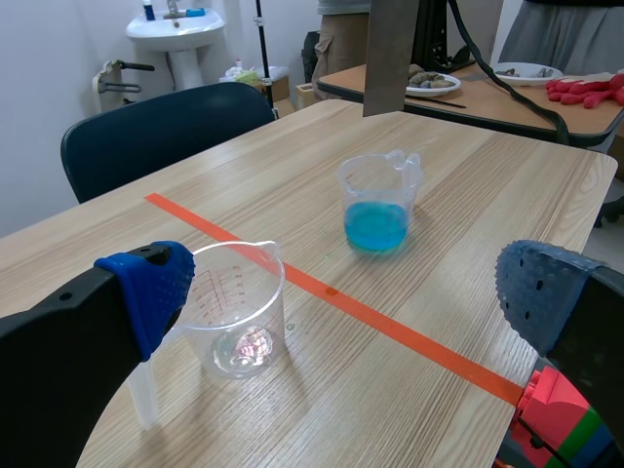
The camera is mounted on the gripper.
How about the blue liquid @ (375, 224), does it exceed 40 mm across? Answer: yes
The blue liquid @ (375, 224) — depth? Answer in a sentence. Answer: In camera coordinates, the blue liquid @ (375, 224) has a depth of 16.7 in.
